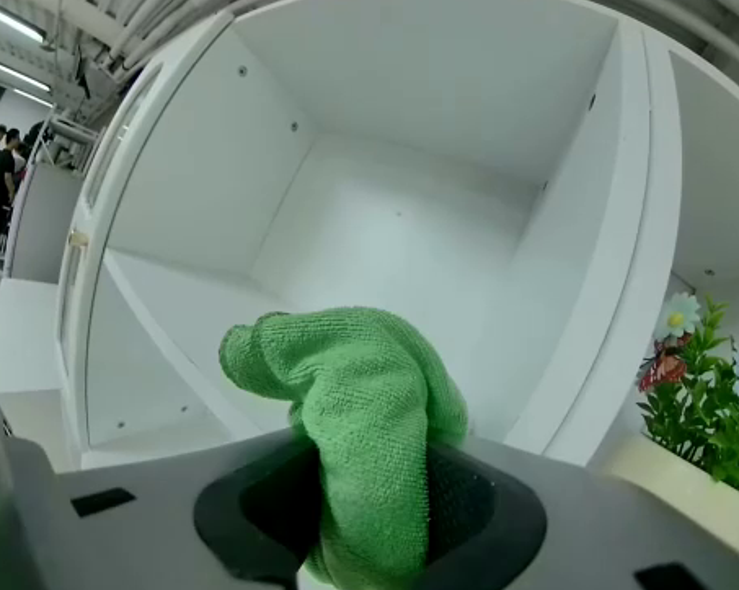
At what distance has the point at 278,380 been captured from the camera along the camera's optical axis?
0.306 feet

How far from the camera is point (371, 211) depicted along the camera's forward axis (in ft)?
1.188

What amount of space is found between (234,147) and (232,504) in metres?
0.397

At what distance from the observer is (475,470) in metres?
0.057

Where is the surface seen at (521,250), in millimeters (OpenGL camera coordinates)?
(173, 53, -253)

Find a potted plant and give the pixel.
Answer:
(736, 418)

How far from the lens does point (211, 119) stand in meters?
0.248

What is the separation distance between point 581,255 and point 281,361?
0.135m

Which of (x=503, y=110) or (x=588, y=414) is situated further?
(x=503, y=110)

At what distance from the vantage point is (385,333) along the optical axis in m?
0.094

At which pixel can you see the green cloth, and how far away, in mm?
(351,418), 76 mm

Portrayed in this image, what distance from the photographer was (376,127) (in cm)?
33.5

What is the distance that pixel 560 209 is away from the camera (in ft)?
0.482

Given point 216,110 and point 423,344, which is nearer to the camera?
point 423,344

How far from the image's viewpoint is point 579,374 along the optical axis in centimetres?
6.4

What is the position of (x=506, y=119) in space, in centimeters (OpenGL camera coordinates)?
(14.1, 18.5, -20.7)

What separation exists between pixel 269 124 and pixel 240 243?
196 millimetres

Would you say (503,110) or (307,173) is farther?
(307,173)

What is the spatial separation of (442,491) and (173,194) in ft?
1.259
